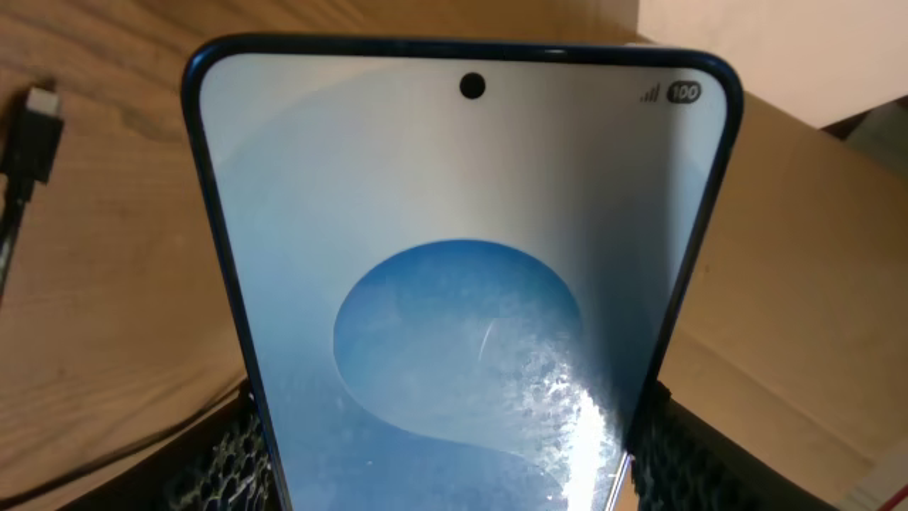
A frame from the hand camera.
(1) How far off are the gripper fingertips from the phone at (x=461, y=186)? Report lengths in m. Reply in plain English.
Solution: Straight-line range from the fingertips to the phone at (x=461, y=186): 0.052 m.
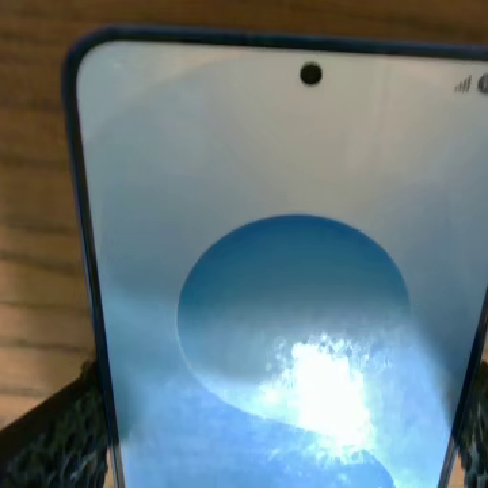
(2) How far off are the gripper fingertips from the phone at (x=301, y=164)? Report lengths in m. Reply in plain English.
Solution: Straight-line range from the fingertips to the phone at (x=301, y=164): 0.054 m.
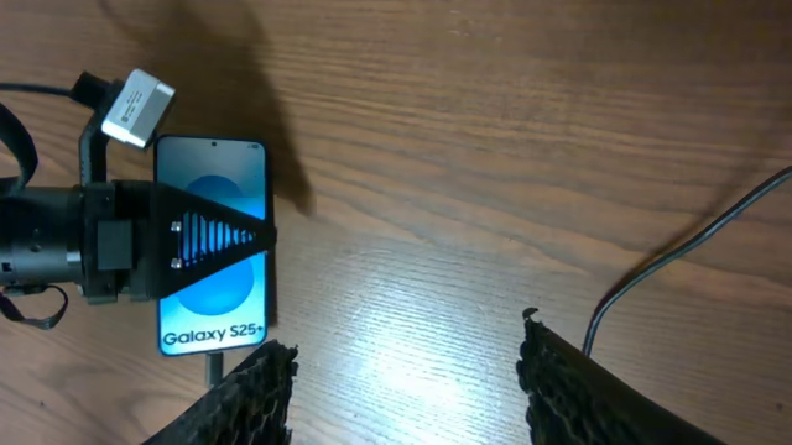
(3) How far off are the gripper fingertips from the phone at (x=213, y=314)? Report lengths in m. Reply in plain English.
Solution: Straight-line range from the fingertips to the phone at (x=213, y=314): 0.221 m.
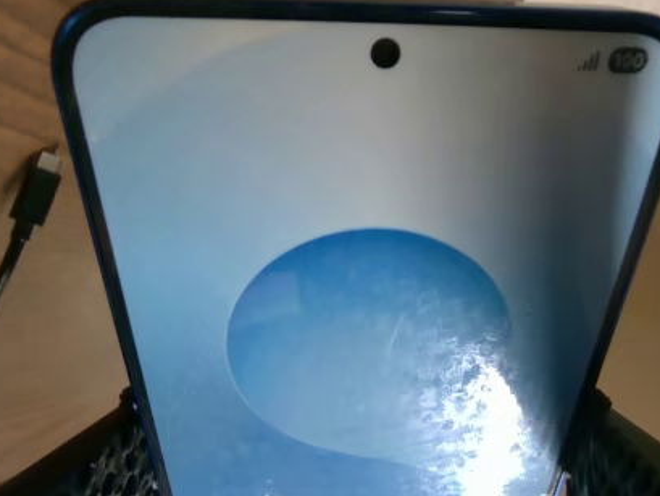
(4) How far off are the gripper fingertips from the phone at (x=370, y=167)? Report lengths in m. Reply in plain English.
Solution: Straight-line range from the fingertips to the phone at (x=370, y=167): 0.052 m.
